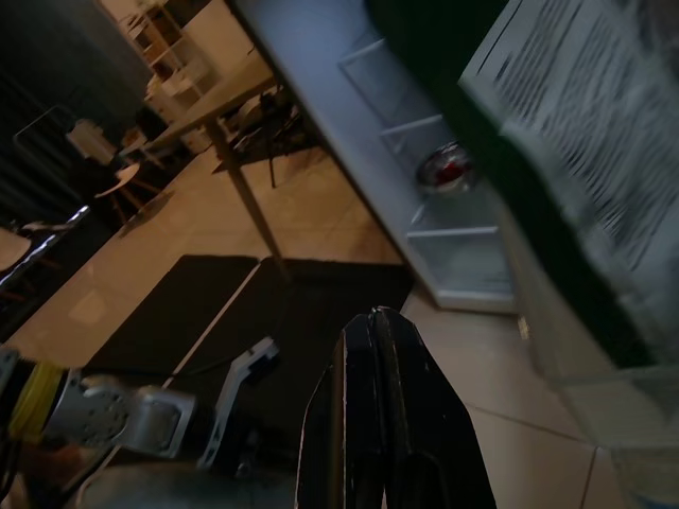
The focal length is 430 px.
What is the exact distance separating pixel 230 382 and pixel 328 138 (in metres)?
0.502

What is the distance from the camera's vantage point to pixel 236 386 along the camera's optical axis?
389mm

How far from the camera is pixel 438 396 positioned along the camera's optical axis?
0.242ft

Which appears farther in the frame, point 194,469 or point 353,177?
point 353,177

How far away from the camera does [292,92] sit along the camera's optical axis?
0.727 metres

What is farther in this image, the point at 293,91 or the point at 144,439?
the point at 293,91

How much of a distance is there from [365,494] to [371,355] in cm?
2.5

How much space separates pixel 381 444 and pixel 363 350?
0.019 meters

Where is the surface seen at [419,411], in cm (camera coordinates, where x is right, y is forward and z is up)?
(1.3, 6.9, -2.6)

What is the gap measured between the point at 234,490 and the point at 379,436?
0.360 meters

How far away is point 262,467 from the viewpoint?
15.02 inches

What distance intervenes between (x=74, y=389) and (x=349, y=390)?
0.332m

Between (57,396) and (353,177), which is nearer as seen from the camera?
(57,396)

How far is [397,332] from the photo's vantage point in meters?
0.085

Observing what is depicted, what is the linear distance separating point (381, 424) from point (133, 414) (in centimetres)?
33.4

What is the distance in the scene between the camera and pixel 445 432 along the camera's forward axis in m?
0.067

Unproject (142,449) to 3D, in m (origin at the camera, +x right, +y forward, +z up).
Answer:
(-0.156, 0.338, -0.158)

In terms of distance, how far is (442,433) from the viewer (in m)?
0.067

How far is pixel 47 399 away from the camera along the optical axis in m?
0.308

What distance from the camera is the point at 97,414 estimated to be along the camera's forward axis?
326 mm

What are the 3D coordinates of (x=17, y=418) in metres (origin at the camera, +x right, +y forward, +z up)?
(-0.221, 0.294, -0.116)
